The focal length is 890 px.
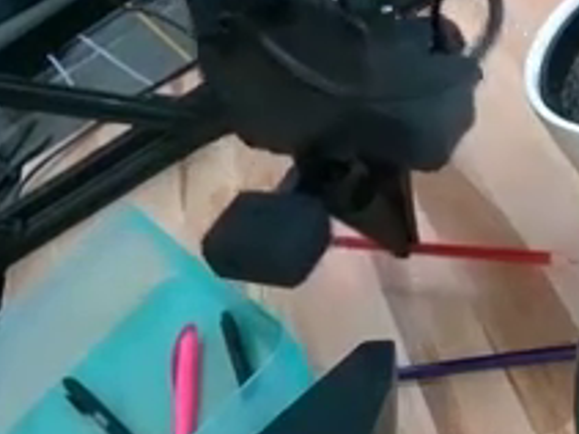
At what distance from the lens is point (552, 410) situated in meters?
0.416

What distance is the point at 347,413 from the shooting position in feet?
0.268

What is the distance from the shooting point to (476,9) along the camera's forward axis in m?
0.725

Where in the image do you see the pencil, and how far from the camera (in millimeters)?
[478, 251], 519 millimeters

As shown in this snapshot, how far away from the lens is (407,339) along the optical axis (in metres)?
0.504

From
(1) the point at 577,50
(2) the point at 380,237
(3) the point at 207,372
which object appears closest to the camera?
(1) the point at 577,50

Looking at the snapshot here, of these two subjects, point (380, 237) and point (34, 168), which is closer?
point (380, 237)

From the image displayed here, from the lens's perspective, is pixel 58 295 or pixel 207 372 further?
pixel 58 295

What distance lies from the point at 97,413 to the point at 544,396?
312mm

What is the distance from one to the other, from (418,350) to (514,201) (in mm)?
115

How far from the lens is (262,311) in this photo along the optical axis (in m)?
0.499

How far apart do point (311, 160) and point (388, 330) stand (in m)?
0.166

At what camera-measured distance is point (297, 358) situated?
0.467m

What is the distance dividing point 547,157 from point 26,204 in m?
0.529

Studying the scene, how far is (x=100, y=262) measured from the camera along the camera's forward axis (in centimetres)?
65.7

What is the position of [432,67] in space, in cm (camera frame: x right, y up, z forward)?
(6.0, 6.2, 36.7)

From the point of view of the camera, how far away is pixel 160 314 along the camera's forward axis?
0.656 metres

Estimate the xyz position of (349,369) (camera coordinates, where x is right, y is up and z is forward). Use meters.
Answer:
(0.007, -0.016, 0.094)
